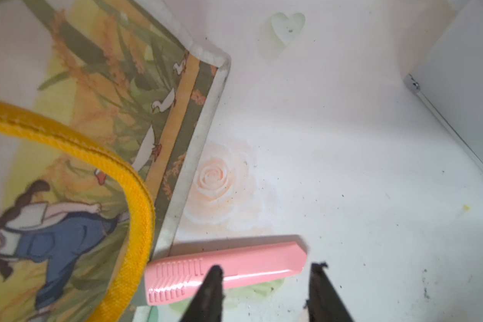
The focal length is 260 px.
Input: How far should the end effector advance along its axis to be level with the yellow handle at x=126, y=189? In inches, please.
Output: The yellow handle at x=126, y=189 is 2.5in ahead.
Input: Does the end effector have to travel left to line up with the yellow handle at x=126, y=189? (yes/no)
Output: yes
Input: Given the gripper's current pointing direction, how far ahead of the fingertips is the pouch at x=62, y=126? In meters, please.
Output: 0.051m ahead.
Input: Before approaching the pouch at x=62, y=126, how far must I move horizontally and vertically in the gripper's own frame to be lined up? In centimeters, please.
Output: Move the gripper 10.1cm to the left and 3.1cm up.
